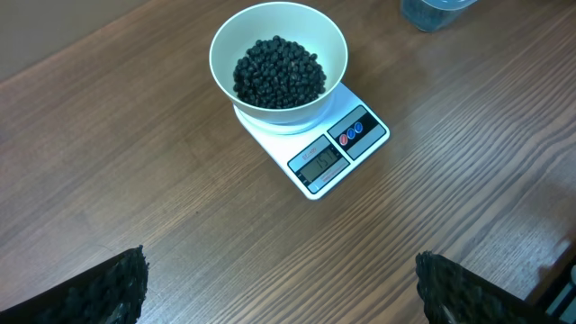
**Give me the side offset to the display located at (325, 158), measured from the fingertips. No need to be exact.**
5 cm to the right.

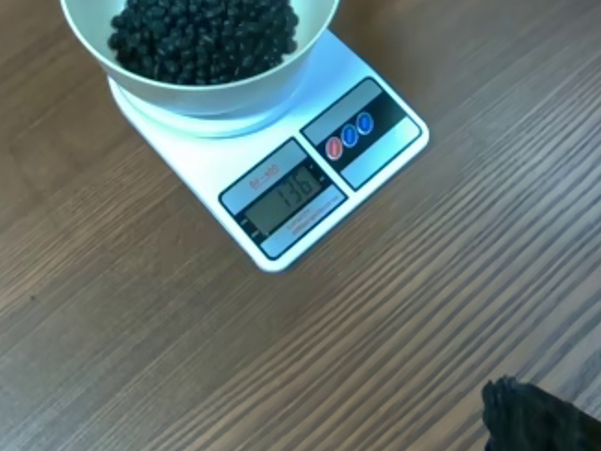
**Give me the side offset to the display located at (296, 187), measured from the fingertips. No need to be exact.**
5 cm to the right.

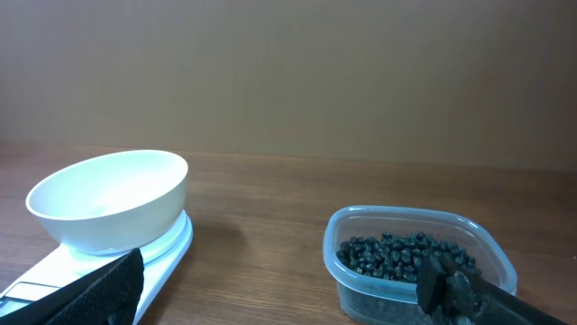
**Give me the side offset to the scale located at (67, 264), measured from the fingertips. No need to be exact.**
25 cm to the left.

